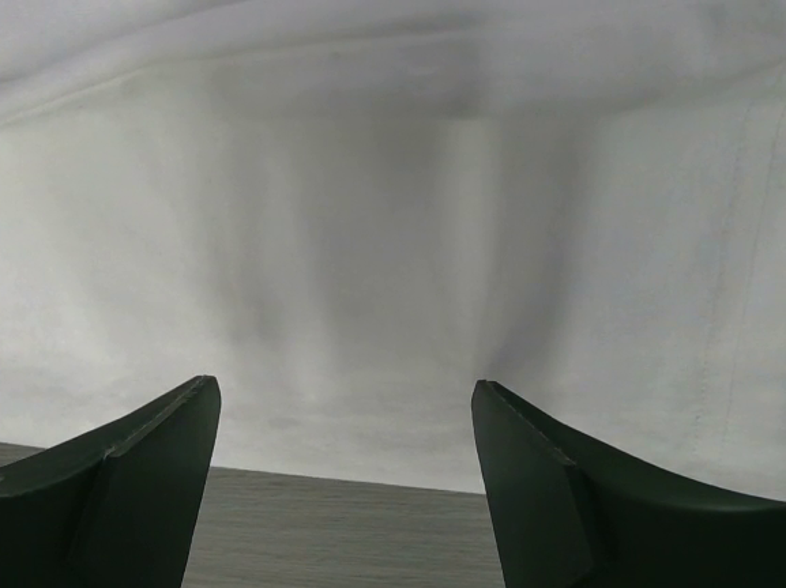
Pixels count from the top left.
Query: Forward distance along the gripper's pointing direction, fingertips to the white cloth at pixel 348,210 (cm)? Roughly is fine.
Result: Roughly 3 centimeters.
